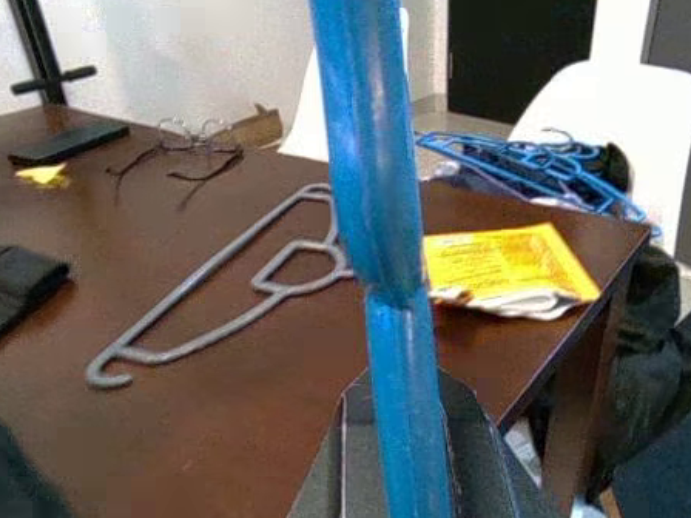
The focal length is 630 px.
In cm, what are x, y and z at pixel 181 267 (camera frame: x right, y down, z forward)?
(-14.6, 0.8, 55.4)

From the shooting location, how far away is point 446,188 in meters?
0.668

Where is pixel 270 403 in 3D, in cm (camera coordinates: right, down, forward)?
(-4.6, 8.9, 37.7)

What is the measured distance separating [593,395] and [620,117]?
0.459 m

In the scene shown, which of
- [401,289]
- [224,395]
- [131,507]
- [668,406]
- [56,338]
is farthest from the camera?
[668,406]

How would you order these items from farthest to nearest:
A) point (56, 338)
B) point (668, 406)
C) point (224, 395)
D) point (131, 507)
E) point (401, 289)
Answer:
point (668, 406) > point (56, 338) > point (224, 395) > point (131, 507) > point (401, 289)

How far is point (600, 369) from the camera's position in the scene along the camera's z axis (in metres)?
0.625

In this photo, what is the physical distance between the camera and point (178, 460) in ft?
1.128

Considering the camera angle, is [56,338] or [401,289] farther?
[56,338]

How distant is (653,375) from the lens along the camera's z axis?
2.609ft

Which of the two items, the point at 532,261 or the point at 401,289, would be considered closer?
the point at 401,289

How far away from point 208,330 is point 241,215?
0.206 meters

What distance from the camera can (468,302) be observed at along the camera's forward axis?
0.438 meters

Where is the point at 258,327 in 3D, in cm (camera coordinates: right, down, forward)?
(-6.5, 5.1, 45.7)

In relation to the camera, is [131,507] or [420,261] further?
[131,507]

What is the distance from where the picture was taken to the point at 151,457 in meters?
0.348

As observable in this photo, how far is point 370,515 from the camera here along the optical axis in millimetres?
68

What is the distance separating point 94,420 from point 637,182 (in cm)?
78.9

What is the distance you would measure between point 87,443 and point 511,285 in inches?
12.02

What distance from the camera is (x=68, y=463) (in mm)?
351

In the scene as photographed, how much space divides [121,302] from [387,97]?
1.602 feet

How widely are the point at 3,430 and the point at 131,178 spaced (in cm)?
45.5

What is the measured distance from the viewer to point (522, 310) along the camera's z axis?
1.404ft
